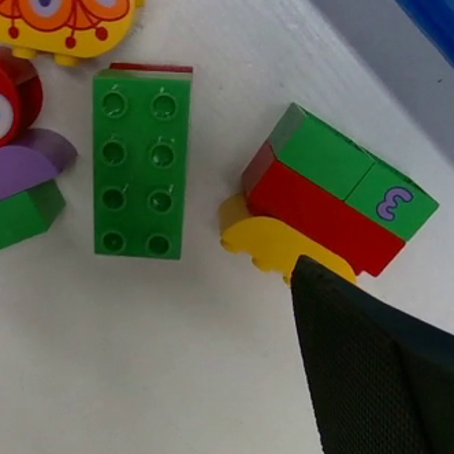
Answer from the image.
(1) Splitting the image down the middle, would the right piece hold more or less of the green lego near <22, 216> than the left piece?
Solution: less
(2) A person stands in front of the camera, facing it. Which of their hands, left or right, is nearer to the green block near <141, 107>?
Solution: right
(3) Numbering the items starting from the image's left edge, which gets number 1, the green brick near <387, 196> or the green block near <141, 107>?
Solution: the green block
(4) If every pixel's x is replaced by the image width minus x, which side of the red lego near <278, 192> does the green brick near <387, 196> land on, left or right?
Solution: left
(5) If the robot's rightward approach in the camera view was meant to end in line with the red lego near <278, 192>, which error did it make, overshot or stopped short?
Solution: stopped short
